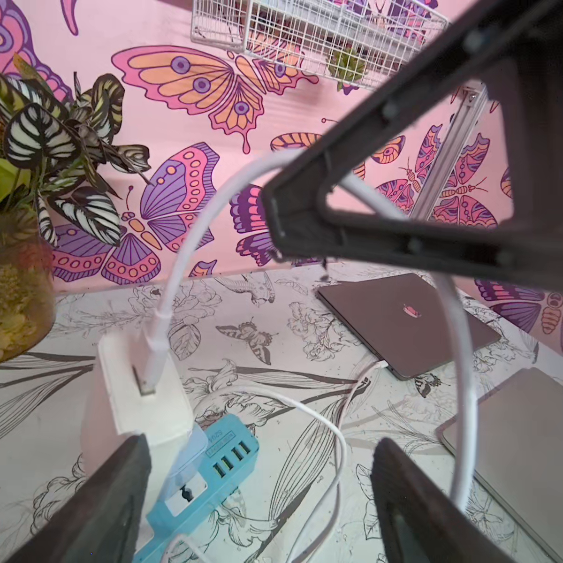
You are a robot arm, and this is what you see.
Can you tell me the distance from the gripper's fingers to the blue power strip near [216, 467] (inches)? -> 8.8 inches
